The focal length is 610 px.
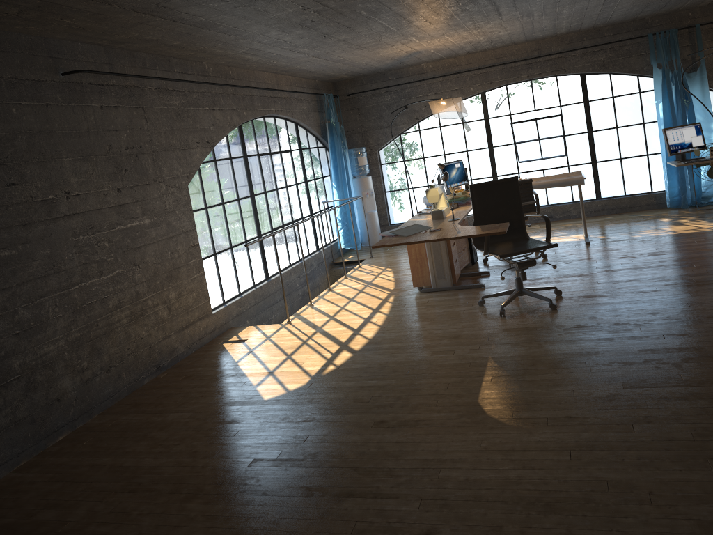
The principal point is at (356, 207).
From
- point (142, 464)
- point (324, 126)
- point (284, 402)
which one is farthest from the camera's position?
point (324, 126)

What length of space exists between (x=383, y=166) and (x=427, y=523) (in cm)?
2942

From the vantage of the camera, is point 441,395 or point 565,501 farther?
point 441,395

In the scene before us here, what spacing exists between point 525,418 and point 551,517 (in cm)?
81

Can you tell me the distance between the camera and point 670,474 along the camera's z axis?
2.40 m

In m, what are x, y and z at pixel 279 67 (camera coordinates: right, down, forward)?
(-0.88, -1.61, 7.06)

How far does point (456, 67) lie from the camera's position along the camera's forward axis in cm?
881

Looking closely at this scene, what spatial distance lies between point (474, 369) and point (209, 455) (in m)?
1.63

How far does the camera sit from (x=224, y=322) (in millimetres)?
5681

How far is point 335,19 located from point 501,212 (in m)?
2.09

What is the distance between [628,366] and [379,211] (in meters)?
6.18

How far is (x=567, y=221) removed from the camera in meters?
8.49

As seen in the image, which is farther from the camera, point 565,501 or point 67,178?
point 67,178

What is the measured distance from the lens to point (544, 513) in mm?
2290

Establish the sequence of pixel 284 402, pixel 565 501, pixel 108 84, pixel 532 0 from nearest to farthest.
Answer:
pixel 565 501, pixel 284 402, pixel 108 84, pixel 532 0

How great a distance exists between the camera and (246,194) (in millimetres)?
33764

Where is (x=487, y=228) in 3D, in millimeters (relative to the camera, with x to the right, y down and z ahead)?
(943, 147, 4442)

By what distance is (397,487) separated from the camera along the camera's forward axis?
2624mm

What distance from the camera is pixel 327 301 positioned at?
618 cm

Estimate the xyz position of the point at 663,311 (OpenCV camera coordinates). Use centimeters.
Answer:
(213, 72, 426)

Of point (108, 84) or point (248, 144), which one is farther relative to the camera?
point (248, 144)

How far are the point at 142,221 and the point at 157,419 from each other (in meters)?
1.58

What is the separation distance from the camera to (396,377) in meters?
3.86
